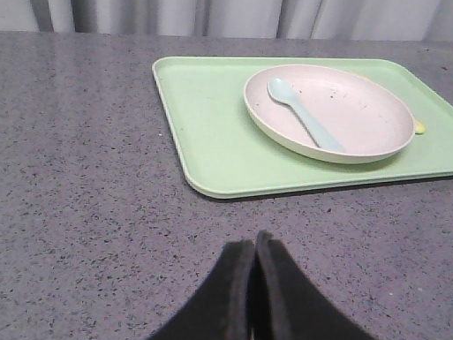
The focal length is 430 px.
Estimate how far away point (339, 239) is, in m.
0.37
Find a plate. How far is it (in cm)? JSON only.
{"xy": [369, 121], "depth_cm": 52.5}
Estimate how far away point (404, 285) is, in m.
0.34
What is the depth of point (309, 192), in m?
0.41
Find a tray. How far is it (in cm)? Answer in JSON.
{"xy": [230, 161], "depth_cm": 42.9}
